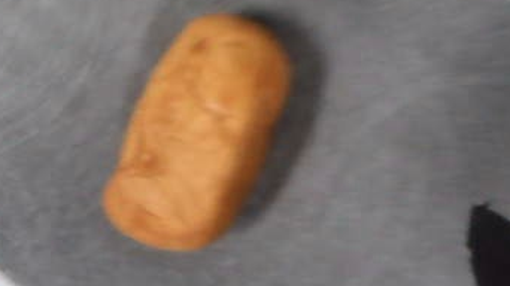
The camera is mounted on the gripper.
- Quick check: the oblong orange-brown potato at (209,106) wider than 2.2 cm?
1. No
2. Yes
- 2
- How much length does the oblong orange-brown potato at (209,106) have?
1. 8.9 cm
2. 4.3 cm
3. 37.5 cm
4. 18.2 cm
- 1
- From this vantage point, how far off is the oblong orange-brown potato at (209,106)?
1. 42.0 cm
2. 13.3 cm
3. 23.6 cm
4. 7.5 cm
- 3
